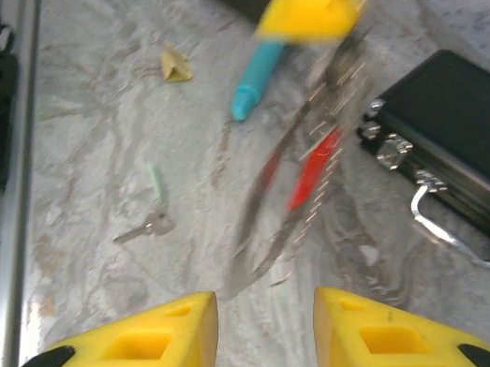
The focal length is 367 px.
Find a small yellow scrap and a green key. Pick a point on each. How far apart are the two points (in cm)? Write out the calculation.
Small yellow scrap: pixel (174, 65), depth ≈ 45.6 cm
Green key: pixel (161, 226), depth ≈ 33.5 cm
Difference across the image ≈ 18.3 cm
Depth difference = 45.6 - 33.5 = 12.1 cm
Straight-line distance = sqrt(difference across the image^2 + depth difference^2) = sqrt(18.3^2 + 12.1^2) = 21.9 cm
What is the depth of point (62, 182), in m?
0.347
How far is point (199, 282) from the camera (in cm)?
30.7
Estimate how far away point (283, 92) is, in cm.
48.8
